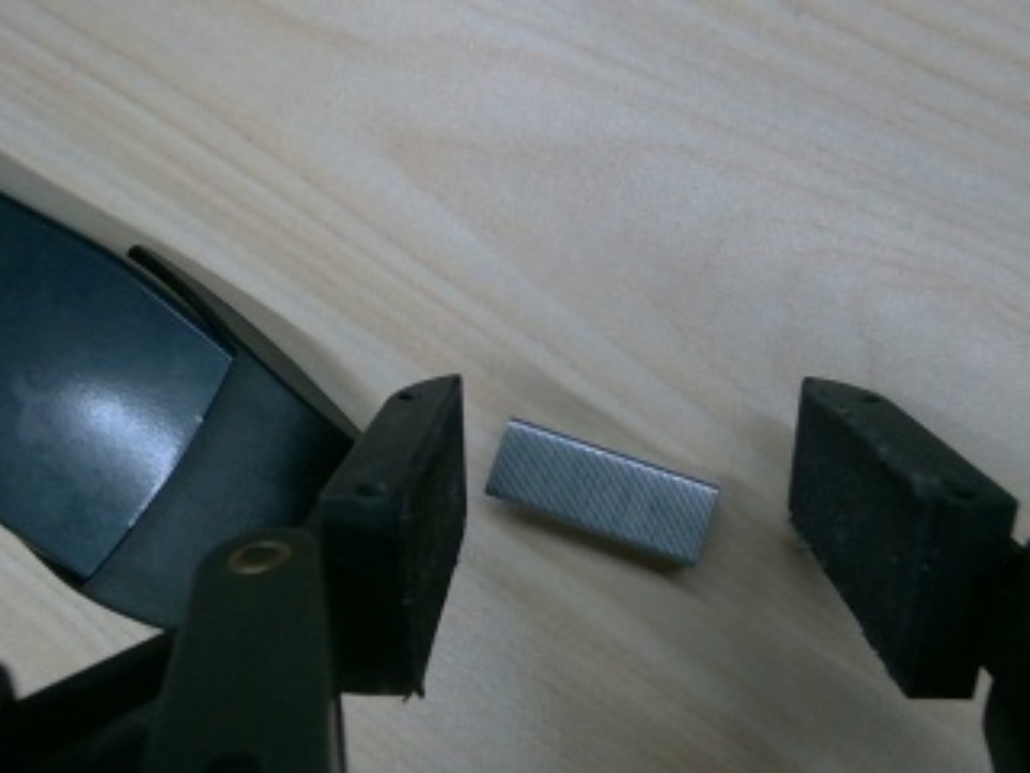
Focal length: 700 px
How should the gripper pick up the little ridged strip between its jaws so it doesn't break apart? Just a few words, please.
Gently, with a light squeeze
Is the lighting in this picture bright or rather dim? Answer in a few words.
Rather dim
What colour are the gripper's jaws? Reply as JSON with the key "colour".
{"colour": "black"}
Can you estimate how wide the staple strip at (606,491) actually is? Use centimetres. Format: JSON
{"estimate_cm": 1.2}
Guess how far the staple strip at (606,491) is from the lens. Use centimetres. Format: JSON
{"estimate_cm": 10.6}
